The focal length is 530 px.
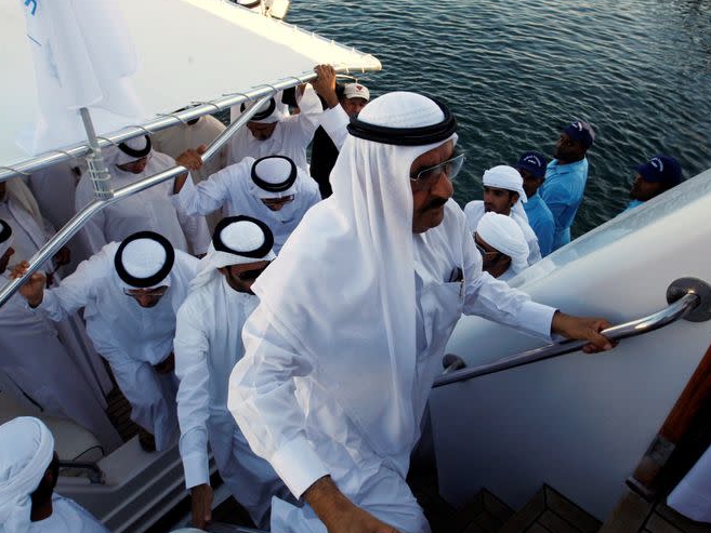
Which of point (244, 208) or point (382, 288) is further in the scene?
point (244, 208)

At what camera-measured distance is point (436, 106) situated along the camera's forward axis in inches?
70.1

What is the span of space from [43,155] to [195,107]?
767mm

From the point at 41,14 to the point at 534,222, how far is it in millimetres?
3892

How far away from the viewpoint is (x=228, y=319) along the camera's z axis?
107 inches

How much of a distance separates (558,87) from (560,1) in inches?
254

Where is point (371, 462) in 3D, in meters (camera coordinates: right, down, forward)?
(0.06, 0.76, 2.07)

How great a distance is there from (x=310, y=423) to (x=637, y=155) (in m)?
10.2

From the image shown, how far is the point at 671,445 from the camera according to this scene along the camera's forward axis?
1.88 m

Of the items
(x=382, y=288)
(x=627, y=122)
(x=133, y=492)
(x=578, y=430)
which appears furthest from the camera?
(x=627, y=122)

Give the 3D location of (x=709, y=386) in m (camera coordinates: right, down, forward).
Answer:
(1.10, 0.37, 1.70)

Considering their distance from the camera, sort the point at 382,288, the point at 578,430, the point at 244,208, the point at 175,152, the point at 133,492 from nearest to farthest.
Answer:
the point at 382,288 < the point at 578,430 < the point at 133,492 < the point at 244,208 < the point at 175,152

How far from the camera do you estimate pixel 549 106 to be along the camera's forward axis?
37.5ft

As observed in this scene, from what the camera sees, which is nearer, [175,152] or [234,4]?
[234,4]

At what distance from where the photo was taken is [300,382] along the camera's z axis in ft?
6.52

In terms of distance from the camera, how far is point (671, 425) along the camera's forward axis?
6.07ft

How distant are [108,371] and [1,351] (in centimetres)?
94

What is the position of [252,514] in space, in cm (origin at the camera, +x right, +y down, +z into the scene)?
(-57, 137, 292)

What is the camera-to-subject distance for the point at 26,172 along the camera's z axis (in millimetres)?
2064

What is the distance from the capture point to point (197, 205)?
13.5ft

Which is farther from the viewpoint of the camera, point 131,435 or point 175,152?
point 175,152

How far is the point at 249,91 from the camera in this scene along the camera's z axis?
9.36 ft

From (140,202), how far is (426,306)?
8.99ft
